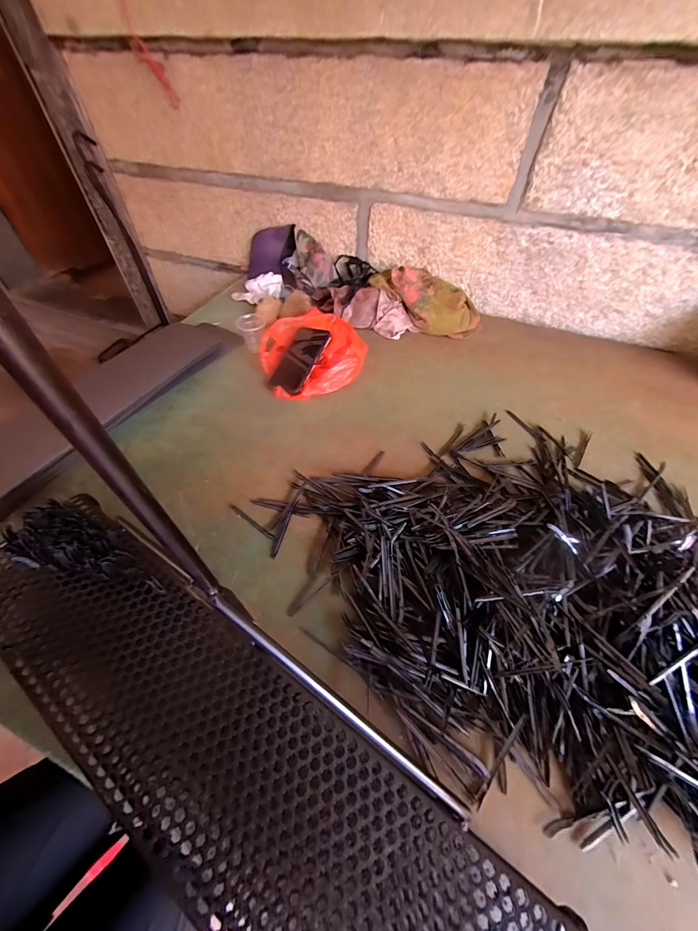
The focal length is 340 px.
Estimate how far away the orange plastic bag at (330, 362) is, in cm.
71.4
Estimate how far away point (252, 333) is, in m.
0.734
